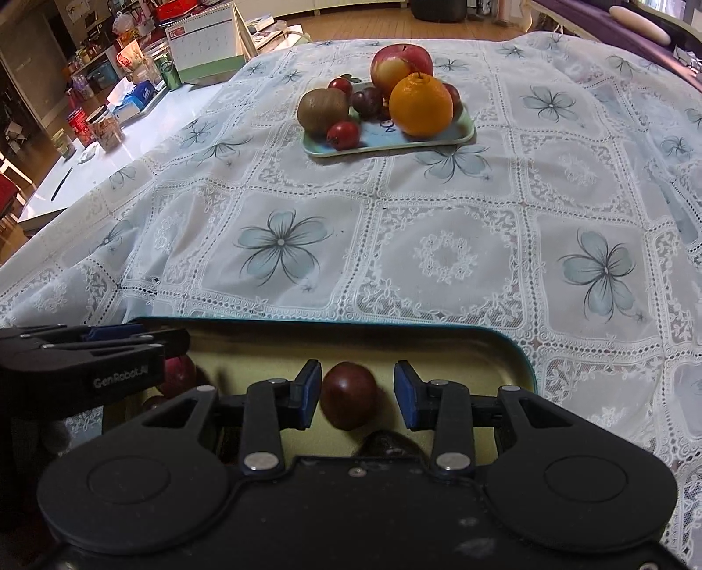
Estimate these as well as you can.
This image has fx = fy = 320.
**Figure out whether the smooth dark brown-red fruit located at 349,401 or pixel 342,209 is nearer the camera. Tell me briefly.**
Should be the smooth dark brown-red fruit located at 349,401.

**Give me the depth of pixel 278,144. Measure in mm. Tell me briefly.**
339 mm, roughly.

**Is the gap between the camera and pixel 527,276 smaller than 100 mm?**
nope

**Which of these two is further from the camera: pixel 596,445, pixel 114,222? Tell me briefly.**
Pixel 114,222 is further.

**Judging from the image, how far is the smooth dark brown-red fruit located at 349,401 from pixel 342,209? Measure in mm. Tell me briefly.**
About 168 mm, straight-line.

